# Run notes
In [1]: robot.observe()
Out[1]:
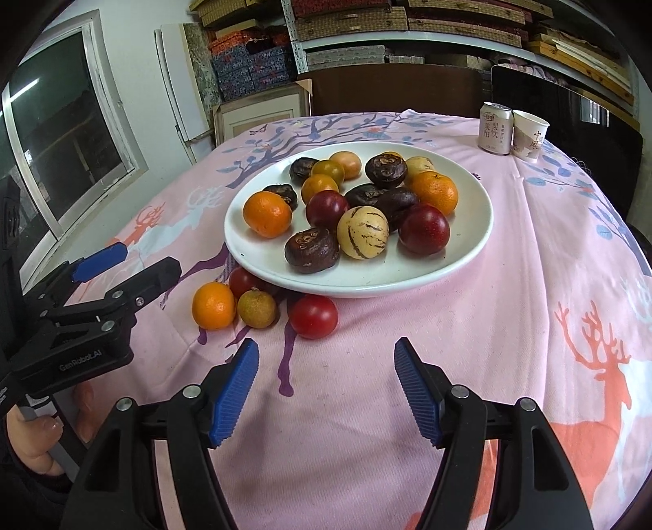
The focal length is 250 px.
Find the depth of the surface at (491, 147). Approximately 32.7 cm.
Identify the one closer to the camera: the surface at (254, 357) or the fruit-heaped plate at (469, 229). Should be the surface at (254, 357).
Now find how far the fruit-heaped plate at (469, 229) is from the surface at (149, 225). About 44.7 cm, straight-line.
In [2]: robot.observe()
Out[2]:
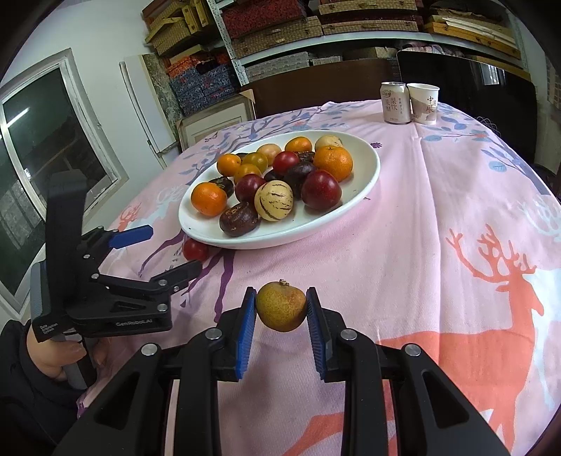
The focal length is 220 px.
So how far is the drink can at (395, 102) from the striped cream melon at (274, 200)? About 36.1 cm apart.
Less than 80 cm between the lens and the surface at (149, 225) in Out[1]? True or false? true
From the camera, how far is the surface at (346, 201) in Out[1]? Roughly 20.6 cm.
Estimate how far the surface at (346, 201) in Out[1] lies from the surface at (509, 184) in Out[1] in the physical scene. Straight line: 24.3 cm.
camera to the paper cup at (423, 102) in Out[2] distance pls It's 29.6 cm away.
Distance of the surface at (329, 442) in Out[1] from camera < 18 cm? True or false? true
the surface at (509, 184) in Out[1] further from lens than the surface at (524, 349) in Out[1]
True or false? true
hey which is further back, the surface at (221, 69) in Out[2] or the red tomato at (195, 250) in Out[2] The surface at (221, 69) in Out[2] is further away.
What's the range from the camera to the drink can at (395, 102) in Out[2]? Close to 32.9 cm.
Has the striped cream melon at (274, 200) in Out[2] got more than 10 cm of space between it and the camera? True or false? true
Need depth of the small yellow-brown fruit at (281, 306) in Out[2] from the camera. The small yellow-brown fruit at (281, 306) in Out[2] sits about 10.3 cm away.
